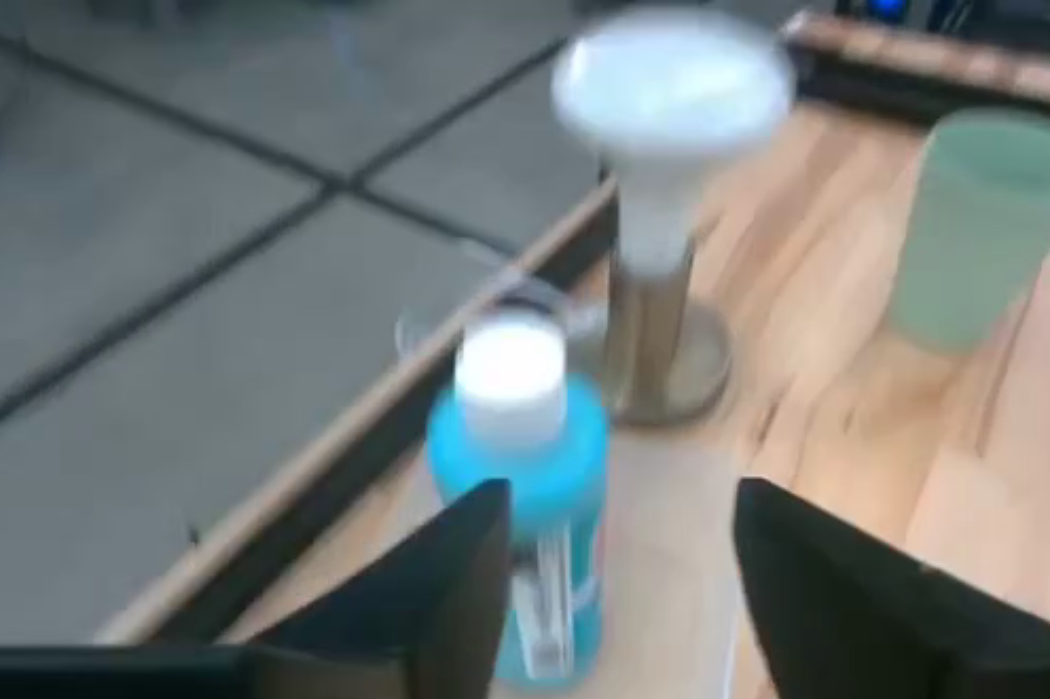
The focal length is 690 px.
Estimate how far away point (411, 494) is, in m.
0.340
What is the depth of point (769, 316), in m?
0.417
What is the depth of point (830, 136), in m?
0.557
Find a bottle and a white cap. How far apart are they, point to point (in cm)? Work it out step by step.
Bottle: at (517, 431), depth ≈ 16.4 cm
White cap: at (513, 350), depth ≈ 16.8 cm
Difference in the image plane ≈ 1.9 cm
Depth difference = 16.8 - 16.4 = 0.4 cm
Total distance = √(difference in the image plane² + depth difference²) = √(1.9² + 0.4²) = 1.9 cm
